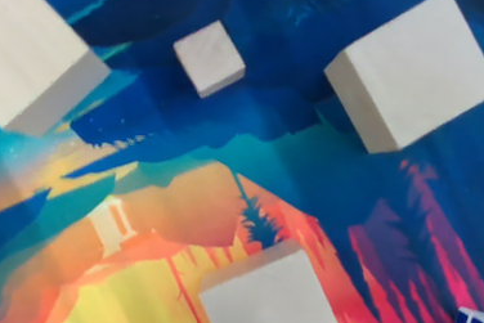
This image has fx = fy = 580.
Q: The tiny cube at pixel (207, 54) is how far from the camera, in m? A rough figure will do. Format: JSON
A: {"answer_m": 0.32}
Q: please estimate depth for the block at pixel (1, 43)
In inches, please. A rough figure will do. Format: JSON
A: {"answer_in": 11}
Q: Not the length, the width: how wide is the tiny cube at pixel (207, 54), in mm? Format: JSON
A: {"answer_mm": 30}
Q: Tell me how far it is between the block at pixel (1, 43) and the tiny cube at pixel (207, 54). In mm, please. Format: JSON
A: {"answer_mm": 104}
